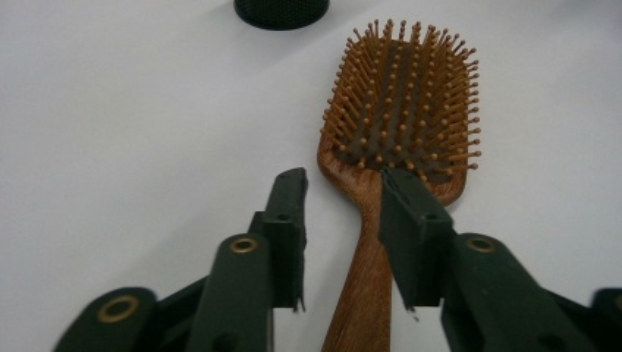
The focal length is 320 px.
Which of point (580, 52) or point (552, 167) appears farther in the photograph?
point (580, 52)

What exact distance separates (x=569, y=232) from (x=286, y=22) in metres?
0.237

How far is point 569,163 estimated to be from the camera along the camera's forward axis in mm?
191

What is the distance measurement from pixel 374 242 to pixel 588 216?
125 mm

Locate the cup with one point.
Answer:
(282, 8)

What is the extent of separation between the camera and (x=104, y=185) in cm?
18.3

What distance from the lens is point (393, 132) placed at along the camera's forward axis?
17.3cm

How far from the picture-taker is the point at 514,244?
0.165 m

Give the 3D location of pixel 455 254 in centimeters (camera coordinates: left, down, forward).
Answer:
(-3.1, 1.7, 6.9)

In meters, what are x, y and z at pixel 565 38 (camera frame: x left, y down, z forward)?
(-0.204, -0.110, 0.254)

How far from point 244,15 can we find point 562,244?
27.0 centimetres

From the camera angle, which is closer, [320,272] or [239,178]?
[320,272]

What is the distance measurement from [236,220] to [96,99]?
142 millimetres

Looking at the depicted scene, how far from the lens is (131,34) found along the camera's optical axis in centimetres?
25.7

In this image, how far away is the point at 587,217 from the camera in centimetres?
17.3

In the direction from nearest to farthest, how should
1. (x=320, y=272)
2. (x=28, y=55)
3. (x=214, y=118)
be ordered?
(x=320, y=272)
(x=214, y=118)
(x=28, y=55)

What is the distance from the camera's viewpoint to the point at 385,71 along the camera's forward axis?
20.0 centimetres

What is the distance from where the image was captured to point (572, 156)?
194 mm
